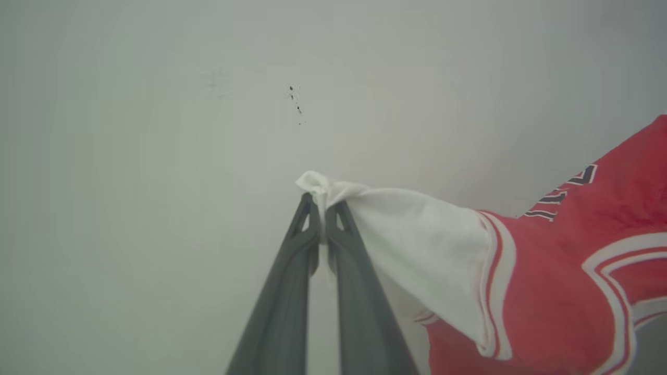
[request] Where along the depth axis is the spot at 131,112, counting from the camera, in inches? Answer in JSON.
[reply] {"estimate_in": 11.1}
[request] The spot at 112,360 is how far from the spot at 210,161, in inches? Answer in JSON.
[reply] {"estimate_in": 12.4}
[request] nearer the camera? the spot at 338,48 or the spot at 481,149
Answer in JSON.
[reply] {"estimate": "spot at 338,48"}
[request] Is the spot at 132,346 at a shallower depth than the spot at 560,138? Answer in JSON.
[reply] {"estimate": true}
